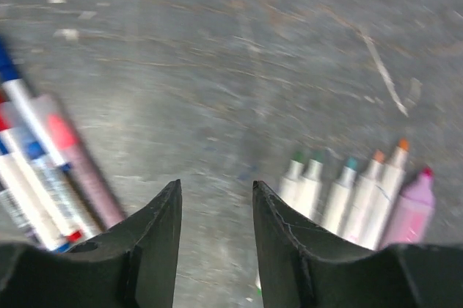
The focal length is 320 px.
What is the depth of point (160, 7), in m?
0.215
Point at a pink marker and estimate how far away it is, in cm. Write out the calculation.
Location: (413, 212)
Edges: (397, 204), (431, 218)
Span in pixels = √((431 - 397)² + (218 - 204)²) = 37 px
Actual span ≈ 2.5 cm
Depth = focal length · actual span / span in pixels = 320 · 2.5 / 37 = 21.6 cm
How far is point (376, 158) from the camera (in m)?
0.228
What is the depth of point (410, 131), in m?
0.226
